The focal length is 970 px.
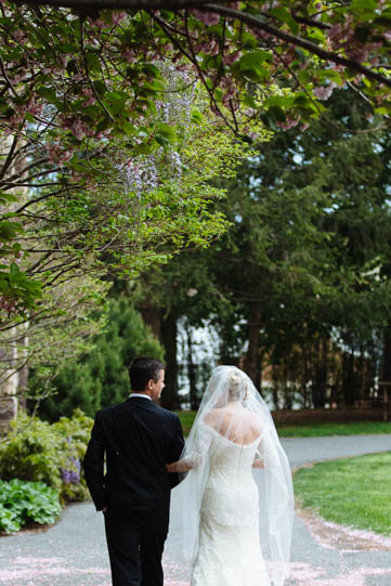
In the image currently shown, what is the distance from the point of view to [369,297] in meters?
24.2

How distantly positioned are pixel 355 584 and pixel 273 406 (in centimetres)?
2228

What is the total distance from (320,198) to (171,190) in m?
16.4

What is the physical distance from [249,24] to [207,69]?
930mm

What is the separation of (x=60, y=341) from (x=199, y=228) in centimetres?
441

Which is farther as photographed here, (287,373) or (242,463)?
(287,373)

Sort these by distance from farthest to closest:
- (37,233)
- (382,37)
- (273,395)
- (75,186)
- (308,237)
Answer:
(273,395)
(308,237)
(37,233)
(75,186)
(382,37)

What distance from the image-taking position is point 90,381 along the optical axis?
18493 mm

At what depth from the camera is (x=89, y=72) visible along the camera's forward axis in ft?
15.4

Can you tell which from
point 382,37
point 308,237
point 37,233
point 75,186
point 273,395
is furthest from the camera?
point 273,395

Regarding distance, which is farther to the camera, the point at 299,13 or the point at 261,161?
the point at 261,161

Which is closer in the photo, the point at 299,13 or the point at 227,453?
the point at 299,13

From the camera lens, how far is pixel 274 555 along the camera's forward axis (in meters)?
6.71

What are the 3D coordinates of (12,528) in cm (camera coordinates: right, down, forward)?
(-214, 274, 1124)

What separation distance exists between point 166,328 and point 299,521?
17949mm

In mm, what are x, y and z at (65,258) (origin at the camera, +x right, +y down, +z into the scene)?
(-1009, -267, 7591)

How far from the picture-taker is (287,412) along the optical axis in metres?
29.6

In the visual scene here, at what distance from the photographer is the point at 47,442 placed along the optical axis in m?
13.5

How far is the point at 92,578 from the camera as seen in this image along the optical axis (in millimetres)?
8725

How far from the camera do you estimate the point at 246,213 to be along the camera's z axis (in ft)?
75.1

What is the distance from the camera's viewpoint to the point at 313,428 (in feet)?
81.8

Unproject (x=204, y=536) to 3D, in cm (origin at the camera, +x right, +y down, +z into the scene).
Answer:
(6, 160, 631)

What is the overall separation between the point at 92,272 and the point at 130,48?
2694 millimetres
